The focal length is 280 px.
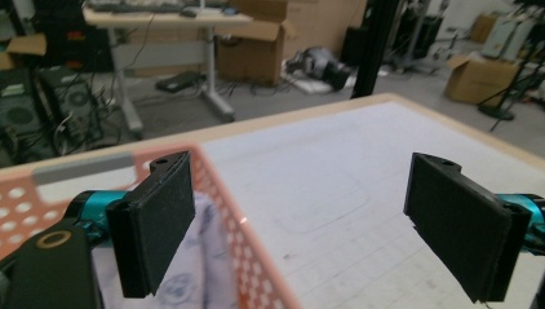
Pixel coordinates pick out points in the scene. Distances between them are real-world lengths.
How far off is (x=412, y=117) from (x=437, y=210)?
0.613 m

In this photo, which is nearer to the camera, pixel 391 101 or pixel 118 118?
pixel 391 101

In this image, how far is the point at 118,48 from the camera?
168.5 cm

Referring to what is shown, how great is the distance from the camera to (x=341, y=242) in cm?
31.3

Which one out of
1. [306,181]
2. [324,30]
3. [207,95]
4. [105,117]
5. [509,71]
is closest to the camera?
[306,181]

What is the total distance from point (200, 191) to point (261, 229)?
0.264 ft

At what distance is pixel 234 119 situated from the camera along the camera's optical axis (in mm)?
1852

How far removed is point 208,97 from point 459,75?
215.5cm

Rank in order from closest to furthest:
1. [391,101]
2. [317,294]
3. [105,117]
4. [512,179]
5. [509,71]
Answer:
[317,294] < [512,179] < [391,101] < [105,117] < [509,71]

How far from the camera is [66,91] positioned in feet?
4.082

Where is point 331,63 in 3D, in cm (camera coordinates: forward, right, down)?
(250.4, 52.5, -81.0)

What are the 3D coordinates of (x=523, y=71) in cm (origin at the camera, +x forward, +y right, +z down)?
(239.2, 216.0, -71.2)

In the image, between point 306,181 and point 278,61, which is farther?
point 278,61

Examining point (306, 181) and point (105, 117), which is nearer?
point (306, 181)

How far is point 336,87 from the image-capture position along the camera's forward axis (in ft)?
8.060

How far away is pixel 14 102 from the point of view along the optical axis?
1.073 m

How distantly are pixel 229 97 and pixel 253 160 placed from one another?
5.904 feet

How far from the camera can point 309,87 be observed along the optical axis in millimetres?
2401

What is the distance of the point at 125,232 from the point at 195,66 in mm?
2476

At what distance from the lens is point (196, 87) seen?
7.414 feet

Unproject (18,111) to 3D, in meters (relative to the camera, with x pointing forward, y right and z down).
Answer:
(1.091, -0.995, -0.167)

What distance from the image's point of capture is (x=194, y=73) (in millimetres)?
2377

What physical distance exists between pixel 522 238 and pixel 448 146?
1.785 feet
